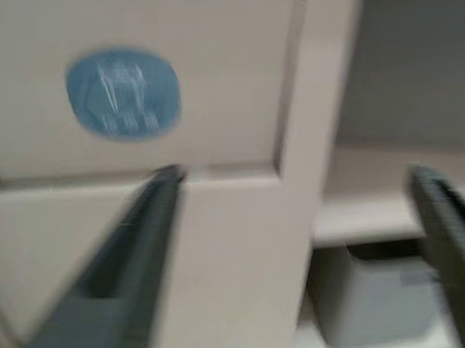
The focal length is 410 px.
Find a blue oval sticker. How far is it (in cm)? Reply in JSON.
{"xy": [123, 91], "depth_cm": 37.6}
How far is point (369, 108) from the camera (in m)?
0.700
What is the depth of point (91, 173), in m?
0.435
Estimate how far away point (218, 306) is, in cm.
61.0
